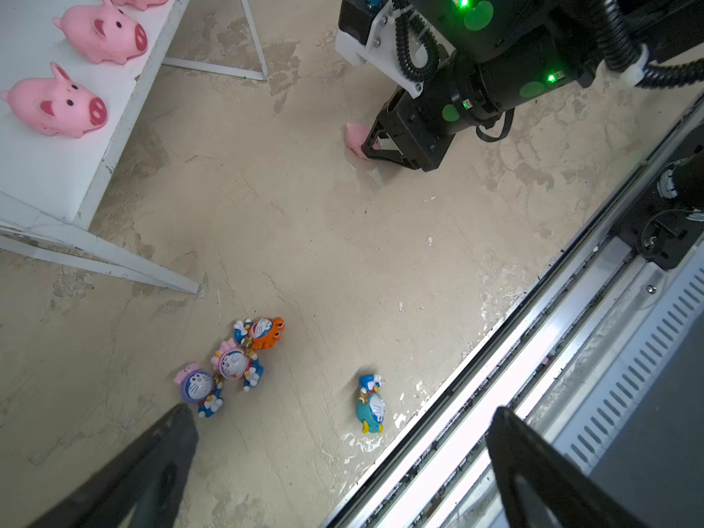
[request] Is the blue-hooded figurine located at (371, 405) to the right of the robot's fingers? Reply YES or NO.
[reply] YES
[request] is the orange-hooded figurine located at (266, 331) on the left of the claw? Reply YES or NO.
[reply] YES
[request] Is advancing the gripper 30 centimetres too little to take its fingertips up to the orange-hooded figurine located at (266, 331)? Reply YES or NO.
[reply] NO
